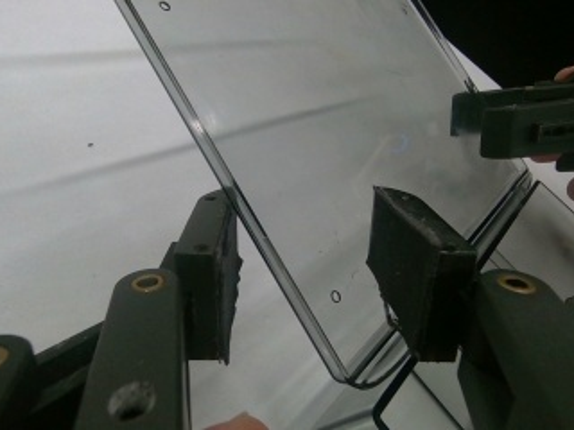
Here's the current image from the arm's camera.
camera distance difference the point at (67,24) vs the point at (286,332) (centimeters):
4.5
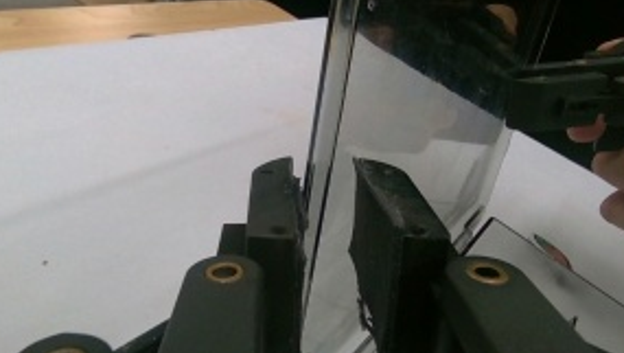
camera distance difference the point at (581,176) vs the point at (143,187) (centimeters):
23.9
